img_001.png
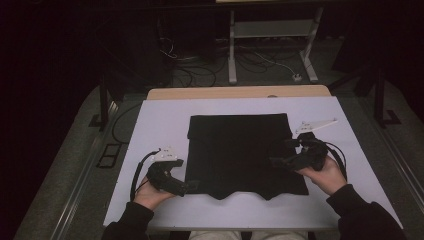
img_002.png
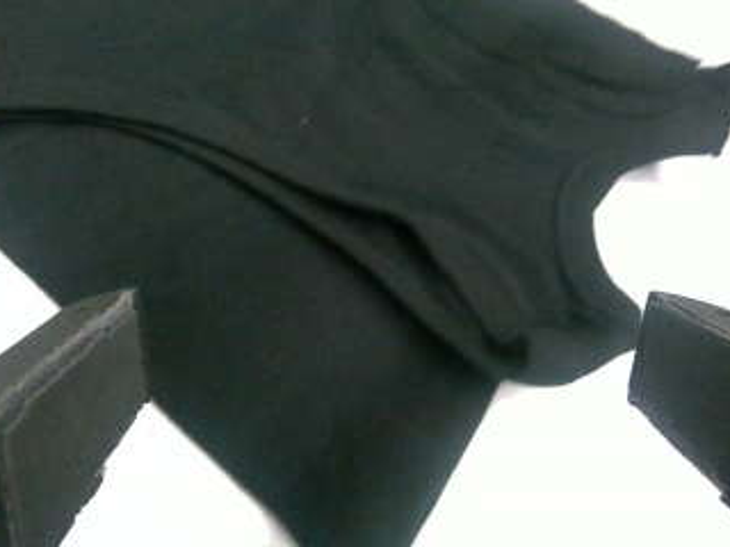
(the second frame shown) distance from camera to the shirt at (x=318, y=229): 182 mm
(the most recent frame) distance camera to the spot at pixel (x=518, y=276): 188 mm
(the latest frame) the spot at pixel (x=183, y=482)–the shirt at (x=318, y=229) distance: 94 mm
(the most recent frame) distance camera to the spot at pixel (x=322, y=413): 150 mm
